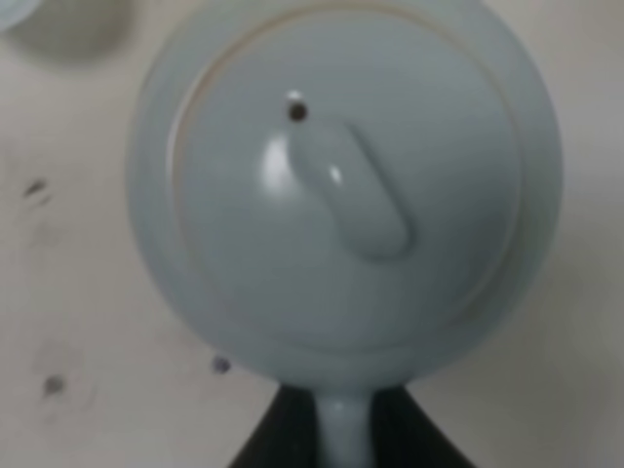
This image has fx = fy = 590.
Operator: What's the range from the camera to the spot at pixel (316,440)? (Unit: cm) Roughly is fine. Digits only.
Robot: 10
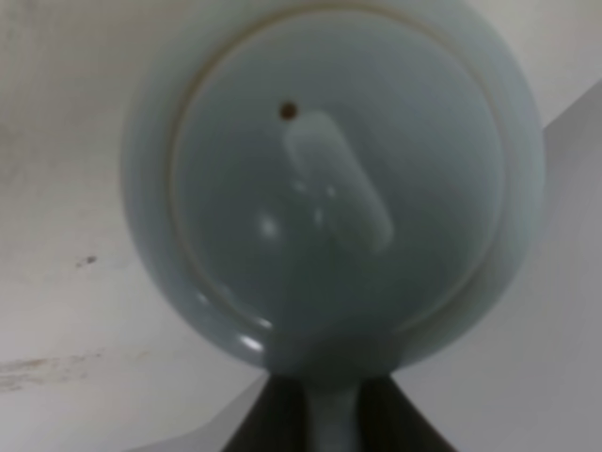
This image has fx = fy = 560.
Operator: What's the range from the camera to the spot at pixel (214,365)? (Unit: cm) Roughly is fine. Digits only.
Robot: 52
